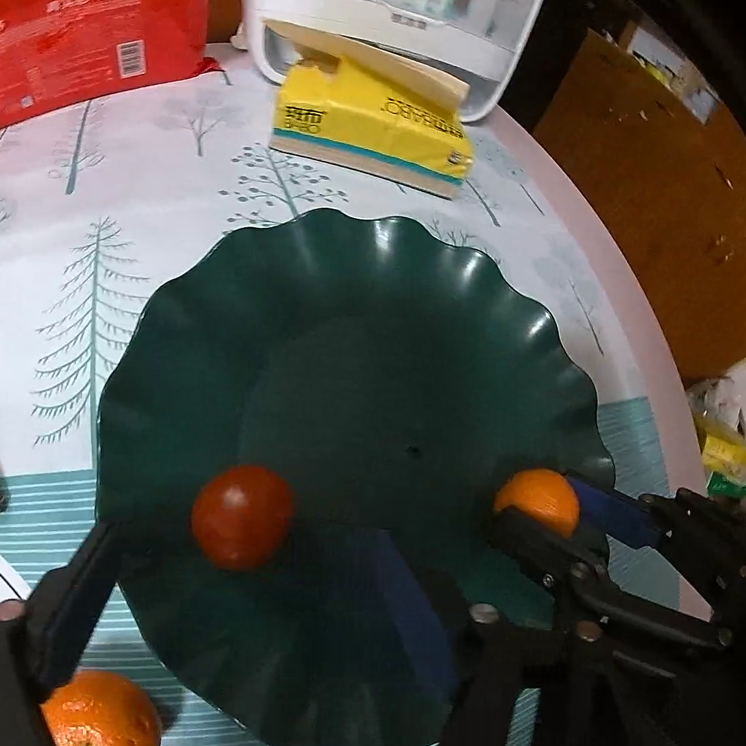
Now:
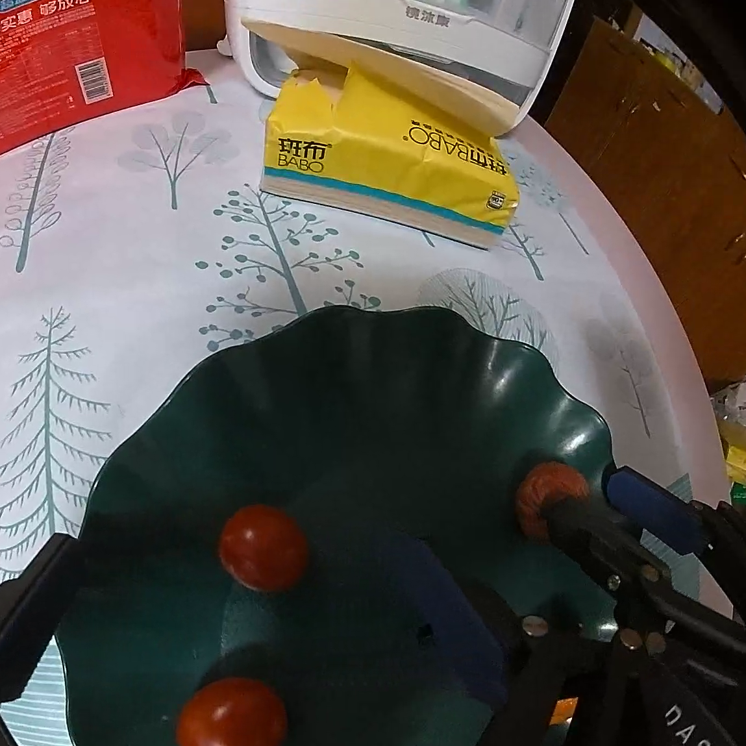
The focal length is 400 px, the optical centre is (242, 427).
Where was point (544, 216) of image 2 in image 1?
[504, 183]
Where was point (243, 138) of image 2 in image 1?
[254, 112]
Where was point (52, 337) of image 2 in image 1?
[100, 236]
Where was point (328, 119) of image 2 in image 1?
[324, 94]
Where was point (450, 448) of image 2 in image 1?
[418, 318]
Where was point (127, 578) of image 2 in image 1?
[165, 381]
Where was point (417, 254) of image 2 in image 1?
[391, 197]
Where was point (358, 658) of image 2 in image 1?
[356, 470]
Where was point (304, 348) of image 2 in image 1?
[304, 233]
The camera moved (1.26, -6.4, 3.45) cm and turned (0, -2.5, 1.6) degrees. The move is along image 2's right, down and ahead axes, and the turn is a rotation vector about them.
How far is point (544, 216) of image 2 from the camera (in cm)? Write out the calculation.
In image 1: (504, 183)
Lens distortion: too large to triangulate
Estimated depth ≈ 19.8 cm
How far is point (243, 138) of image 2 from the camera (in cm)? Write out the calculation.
In image 1: (254, 112)
Lens distortion: too large to triangulate
Estimated depth ≈ 21.0 cm
